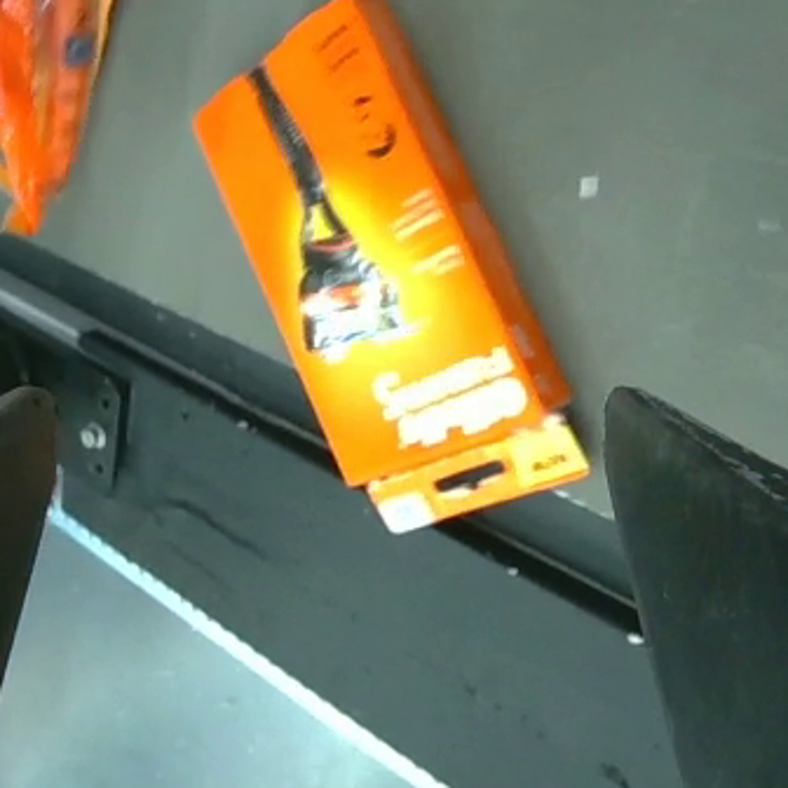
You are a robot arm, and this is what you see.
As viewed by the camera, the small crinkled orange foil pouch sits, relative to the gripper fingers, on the left.
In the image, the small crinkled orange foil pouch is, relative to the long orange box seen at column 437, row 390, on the left.
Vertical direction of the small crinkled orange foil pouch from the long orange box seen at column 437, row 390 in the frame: up
